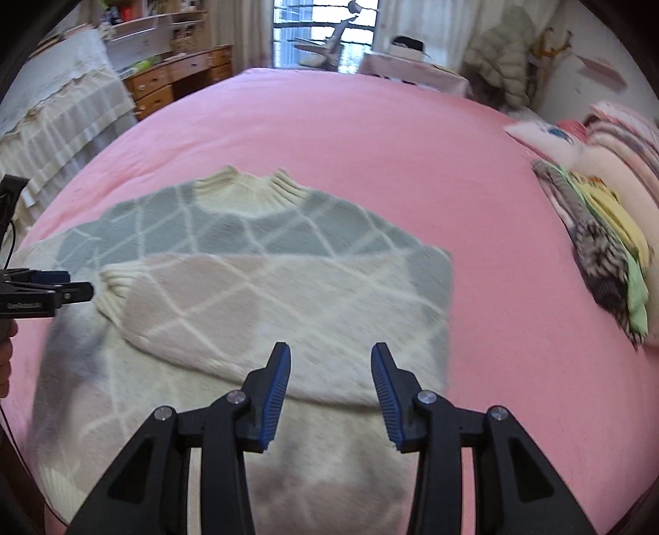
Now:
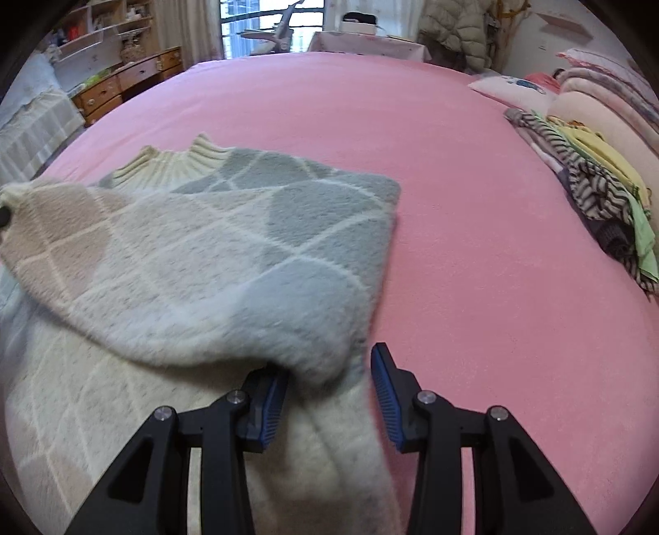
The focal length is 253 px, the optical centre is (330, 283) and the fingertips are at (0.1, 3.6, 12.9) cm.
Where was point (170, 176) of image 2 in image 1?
[256, 202]
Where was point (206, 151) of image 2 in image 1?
[287, 186]
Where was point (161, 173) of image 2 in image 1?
[247, 197]
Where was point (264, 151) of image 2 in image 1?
[337, 198]
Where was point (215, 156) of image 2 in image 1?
[295, 192]
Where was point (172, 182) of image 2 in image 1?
[259, 209]
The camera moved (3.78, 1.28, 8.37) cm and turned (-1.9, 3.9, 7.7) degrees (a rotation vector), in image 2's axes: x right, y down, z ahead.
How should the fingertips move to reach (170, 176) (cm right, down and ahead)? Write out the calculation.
Match in image 1: (256, 202)
Lens distortion: too large to triangulate
Depth ≈ 20.4 cm
Right of the camera ≈ -16.5 cm
Down from the camera ≈ -11.0 cm
From the fingertips = (right, down, depth) − fingertips = (-16.5, -11.0, 20.4) − (0.1, 3.6, 12.9) = (-16.6, -14.6, 7.5) cm
Would closing now pinch that exact spot? no
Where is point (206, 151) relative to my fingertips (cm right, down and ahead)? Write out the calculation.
Match in image 1: (287, 186)
Lens distortion: too large to triangulate
Depth ≈ 21.8 cm
Right of the camera ≈ -13.1 cm
Down from the camera ≈ -14.1 cm
From the fingertips = (right, down, depth) − fingertips = (-13.1, -14.1, 21.8) − (0.1, 3.6, 12.9) = (-13.2, -17.7, 8.9) cm
Would closing now pinch that exact spot? no
